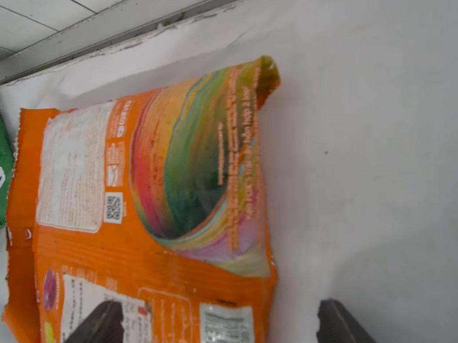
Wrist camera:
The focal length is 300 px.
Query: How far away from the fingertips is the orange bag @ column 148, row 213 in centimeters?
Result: 4.3
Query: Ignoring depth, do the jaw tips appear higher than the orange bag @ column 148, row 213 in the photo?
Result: no
